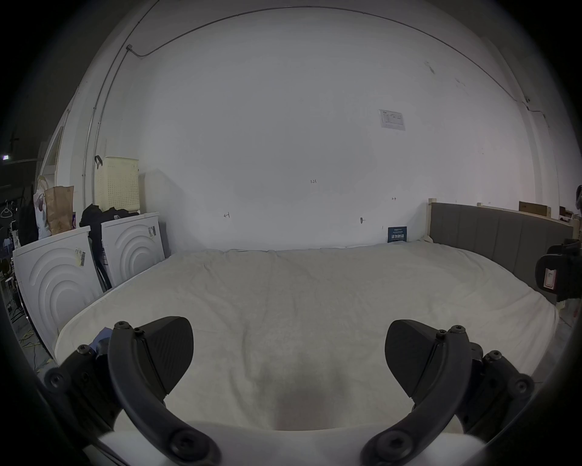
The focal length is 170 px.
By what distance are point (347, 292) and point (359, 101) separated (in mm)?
1313

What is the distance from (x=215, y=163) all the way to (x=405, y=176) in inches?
56.43

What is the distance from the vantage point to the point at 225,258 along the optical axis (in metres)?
1.005

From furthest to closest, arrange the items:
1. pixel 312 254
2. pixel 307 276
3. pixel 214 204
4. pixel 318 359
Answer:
pixel 214 204 > pixel 312 254 > pixel 307 276 > pixel 318 359

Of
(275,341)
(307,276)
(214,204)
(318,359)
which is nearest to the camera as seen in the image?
(318,359)

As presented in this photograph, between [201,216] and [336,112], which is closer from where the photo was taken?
[336,112]

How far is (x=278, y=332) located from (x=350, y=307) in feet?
0.768

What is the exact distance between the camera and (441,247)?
2.811 feet

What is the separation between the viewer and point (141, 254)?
2.977 feet

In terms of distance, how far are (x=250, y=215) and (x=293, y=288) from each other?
0.729m

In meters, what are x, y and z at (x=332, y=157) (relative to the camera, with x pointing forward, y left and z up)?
(1.096, -0.287, 0.524)

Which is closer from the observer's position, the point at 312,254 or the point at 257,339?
the point at 257,339

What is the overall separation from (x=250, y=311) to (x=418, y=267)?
0.753m

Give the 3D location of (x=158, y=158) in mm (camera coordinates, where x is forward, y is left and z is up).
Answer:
(1142, 1172, 669)

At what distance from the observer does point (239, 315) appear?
468mm

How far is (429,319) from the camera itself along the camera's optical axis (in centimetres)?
34.9

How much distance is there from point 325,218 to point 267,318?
86.0 centimetres

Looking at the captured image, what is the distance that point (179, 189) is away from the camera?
46.84 inches

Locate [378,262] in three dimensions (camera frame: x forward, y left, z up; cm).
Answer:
(80.4, -44.5, -14.6)

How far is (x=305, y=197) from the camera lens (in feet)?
3.807

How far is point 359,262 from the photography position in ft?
2.751

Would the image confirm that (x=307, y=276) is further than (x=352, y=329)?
Yes

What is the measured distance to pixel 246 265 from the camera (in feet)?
2.879
